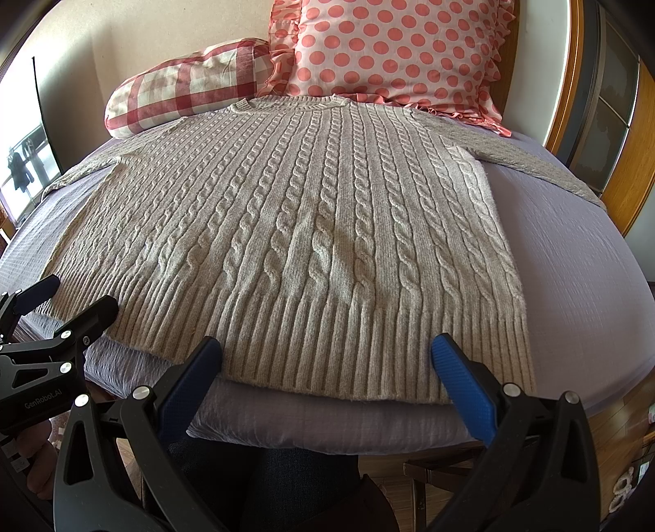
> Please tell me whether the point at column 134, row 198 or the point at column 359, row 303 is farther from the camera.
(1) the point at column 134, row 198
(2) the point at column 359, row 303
(1)
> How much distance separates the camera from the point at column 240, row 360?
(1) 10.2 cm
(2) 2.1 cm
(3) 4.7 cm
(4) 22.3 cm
(1)
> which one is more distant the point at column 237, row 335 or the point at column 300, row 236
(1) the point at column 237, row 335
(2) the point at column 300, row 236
(2)
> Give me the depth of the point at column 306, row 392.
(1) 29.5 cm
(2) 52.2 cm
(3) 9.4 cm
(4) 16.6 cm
(3)
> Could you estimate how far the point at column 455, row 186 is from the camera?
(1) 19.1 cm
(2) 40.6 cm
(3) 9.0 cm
(1)
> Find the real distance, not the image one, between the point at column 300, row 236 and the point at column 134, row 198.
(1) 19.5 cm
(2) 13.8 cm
(1)
